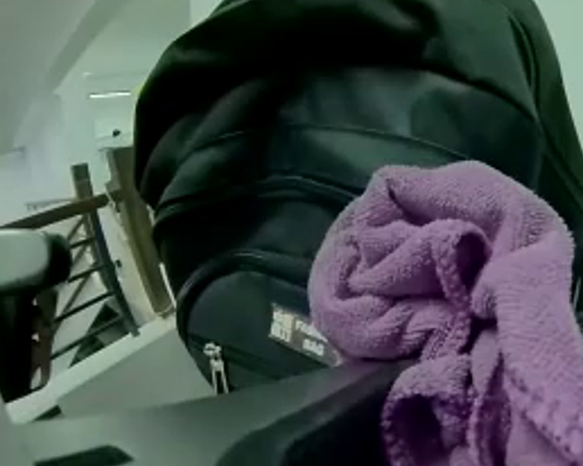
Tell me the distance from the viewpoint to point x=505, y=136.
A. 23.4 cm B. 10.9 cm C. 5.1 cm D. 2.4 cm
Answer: B
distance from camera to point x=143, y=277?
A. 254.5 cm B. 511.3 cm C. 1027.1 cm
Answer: A
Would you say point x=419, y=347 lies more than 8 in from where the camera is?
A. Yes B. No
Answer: B
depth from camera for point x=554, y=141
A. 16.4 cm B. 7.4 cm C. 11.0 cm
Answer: A
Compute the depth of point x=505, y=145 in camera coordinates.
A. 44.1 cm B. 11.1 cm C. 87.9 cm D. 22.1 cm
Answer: B
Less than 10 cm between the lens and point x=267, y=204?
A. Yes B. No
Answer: B
